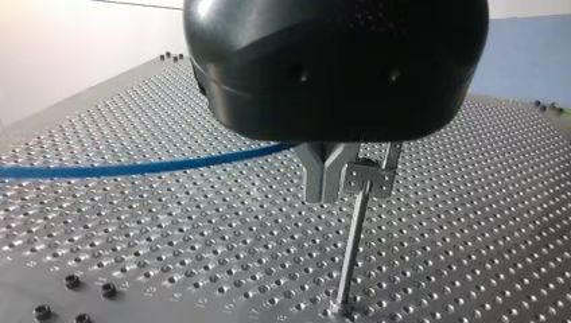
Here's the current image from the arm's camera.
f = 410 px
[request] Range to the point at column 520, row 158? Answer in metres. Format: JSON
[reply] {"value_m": 0.57}
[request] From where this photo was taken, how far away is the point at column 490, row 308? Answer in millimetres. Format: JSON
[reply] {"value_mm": 318}
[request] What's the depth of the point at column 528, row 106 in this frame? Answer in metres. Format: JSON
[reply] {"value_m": 0.78}
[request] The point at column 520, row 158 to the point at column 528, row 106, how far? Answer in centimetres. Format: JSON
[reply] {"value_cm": 27}
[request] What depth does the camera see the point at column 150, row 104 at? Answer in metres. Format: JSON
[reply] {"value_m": 0.64}
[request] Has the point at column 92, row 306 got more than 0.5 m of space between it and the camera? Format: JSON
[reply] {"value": false}
